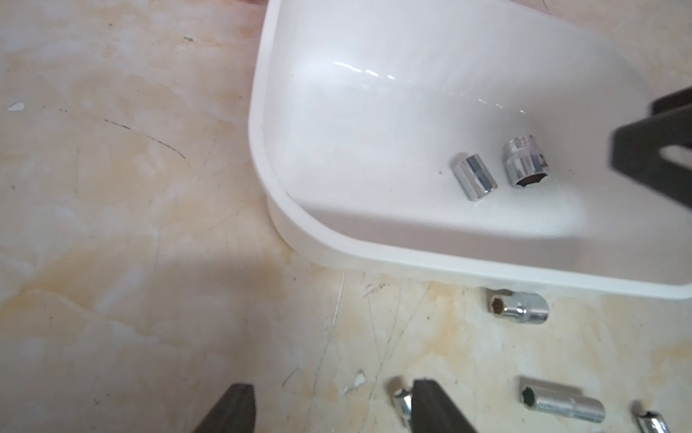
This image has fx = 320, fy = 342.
In the real scene, the spot at 642,24 and the small socket at 401,401 are separated by 0.502 m, point to point.
Of the small socket at 401,401 and the spot at 446,258, the shallower in depth is the spot at 446,258.
The distance between the lens and the spot at 493,160 is 0.240 m.
In this image, the depth of the spot at 320,378 is roughly 0.158 m.
With the spot at 402,296 set to zero depth, the spot at 642,24 sits at 0.213 m.
